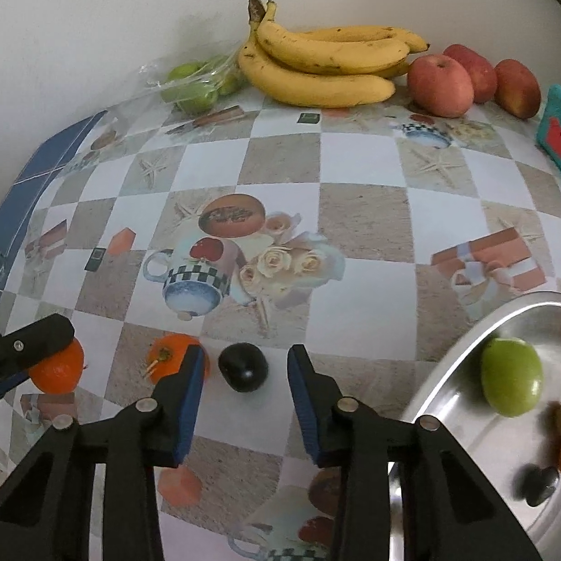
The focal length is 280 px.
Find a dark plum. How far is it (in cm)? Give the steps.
Location: (243, 368)
Edges: (224, 379), (263, 354)
Apparent size = √((263 - 224)² + (379 - 354)²) = 46 px
Physical size ≈ 2.5 cm
Depth = focal length × physical size / apparent size = 280 × 2.5 / 46 = 15.2 cm
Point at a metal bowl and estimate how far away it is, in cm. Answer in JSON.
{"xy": [469, 337], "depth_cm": 10.0}
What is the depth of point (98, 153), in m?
0.334
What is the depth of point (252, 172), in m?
0.222
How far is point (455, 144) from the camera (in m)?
0.179
